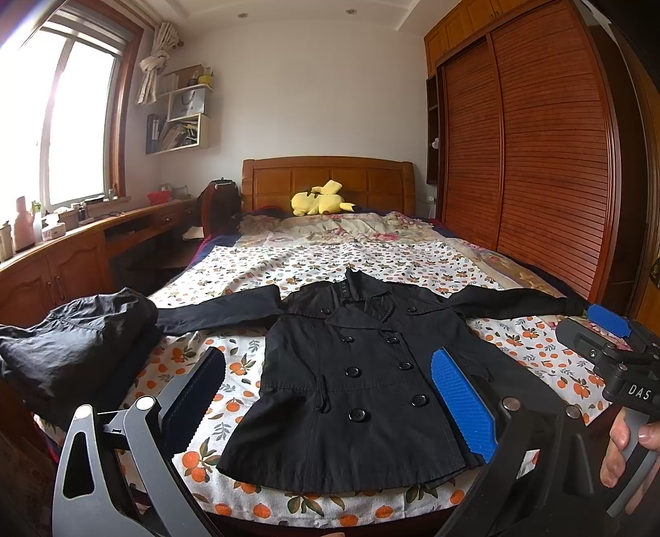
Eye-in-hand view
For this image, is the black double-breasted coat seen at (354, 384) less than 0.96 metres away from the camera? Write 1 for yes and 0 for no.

1

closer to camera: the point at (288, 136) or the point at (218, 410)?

point at (218, 410)

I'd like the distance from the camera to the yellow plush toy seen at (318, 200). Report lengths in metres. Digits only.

1.894

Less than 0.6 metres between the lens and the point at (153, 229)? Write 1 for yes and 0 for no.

0

